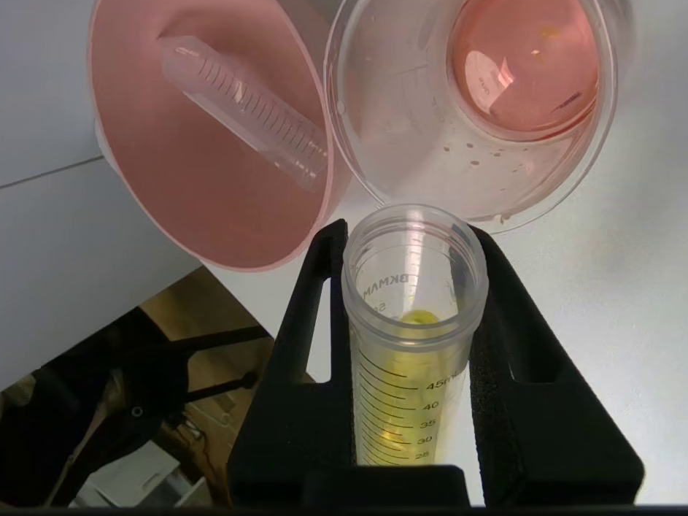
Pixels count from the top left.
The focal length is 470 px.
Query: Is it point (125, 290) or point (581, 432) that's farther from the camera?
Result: Point (125, 290).
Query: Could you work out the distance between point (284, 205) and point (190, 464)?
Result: 256.2cm.
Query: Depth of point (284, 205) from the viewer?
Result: 28.0cm.
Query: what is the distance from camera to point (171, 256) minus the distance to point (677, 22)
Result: 56.4cm.
